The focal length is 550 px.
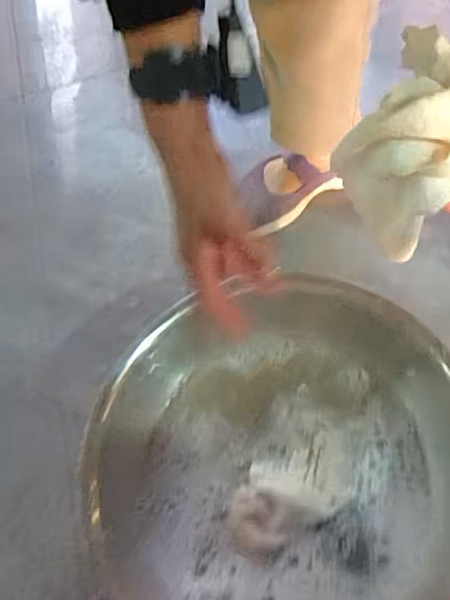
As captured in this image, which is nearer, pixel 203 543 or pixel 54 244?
pixel 203 543

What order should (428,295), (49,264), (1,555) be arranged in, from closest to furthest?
(1,555) < (428,295) < (49,264)

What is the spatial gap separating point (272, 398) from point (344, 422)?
0.278ft

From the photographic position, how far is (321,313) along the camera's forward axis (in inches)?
27.20

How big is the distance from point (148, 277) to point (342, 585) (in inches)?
17.14

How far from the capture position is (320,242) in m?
0.772

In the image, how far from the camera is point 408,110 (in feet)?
0.872

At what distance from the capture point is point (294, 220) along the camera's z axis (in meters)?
0.780

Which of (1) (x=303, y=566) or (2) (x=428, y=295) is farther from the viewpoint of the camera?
(2) (x=428, y=295)

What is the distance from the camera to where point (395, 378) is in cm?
64.3

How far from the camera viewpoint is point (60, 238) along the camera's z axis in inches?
32.97

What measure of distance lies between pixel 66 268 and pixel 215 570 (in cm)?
45.1

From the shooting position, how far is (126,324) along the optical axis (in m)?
0.743

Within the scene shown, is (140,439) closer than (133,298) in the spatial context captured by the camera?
Yes

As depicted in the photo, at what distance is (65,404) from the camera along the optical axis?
2.338 ft

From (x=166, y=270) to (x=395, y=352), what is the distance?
322 millimetres

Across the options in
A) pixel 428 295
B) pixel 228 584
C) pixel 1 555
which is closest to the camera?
pixel 228 584

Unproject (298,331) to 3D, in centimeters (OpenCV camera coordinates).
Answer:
(9.1, 3.7, 68.6)

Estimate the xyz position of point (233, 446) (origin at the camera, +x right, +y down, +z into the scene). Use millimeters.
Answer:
(11, 161, 632)

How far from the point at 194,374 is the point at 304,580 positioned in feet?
0.795

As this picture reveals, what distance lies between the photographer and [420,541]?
56.4cm

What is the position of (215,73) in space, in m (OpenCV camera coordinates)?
(-0.007, -0.159, 0.376)

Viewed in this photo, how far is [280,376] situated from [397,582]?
0.236 m
